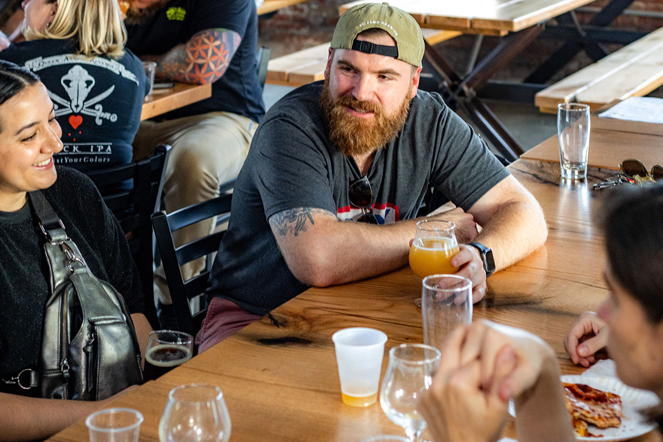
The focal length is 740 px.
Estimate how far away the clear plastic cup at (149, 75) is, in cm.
324.8
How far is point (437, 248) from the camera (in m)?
1.58
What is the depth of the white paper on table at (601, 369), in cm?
128.4
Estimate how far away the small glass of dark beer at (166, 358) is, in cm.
149.2
